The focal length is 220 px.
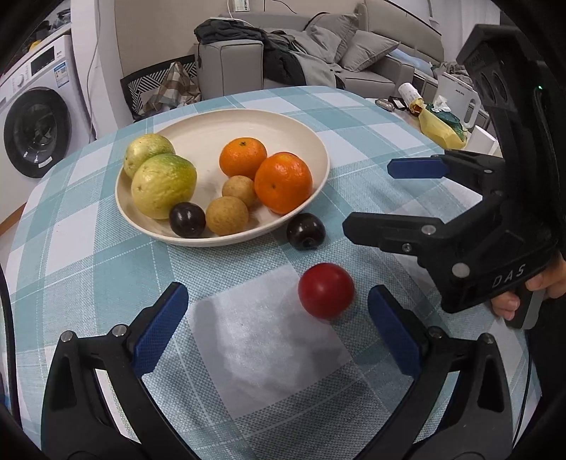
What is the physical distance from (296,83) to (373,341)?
99.4cm

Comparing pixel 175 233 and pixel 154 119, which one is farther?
pixel 154 119

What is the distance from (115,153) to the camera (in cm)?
23.5

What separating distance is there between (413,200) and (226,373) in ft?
0.72

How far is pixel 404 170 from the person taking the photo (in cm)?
17.1

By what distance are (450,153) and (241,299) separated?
21.3cm

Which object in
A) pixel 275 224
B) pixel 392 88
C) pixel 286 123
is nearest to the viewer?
pixel 275 224

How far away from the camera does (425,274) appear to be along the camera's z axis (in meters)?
0.14

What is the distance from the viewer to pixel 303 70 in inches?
31.25

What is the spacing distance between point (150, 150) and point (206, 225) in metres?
0.08

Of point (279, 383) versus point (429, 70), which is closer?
point (279, 383)

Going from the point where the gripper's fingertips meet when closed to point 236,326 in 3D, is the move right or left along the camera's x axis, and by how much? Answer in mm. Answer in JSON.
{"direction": "left", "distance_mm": 24}

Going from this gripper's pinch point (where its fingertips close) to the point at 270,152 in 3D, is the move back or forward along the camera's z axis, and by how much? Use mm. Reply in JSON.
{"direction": "forward", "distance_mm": 90}

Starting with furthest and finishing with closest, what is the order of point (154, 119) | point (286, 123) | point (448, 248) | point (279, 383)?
1. point (154, 119)
2. point (286, 123)
3. point (279, 383)
4. point (448, 248)

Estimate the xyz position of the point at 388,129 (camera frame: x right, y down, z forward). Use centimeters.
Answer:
(17.9, -14.9, 29.5)

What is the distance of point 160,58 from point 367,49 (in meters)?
1.33

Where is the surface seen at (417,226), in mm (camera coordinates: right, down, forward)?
(65, 2, 86)

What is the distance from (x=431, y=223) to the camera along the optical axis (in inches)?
3.17

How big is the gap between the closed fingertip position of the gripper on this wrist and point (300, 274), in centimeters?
1.9

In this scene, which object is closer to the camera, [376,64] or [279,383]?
[279,383]

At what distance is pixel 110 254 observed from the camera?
13.9 cm

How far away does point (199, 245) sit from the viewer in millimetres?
125

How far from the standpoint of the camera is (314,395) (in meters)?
0.09

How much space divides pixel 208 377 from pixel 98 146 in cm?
37.2

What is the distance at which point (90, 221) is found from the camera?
0.16m

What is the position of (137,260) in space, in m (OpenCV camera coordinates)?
(-0.106, 0.029, 0.139)

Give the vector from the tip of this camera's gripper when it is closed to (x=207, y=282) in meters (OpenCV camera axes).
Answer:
(-0.045, 0.005, 0.003)
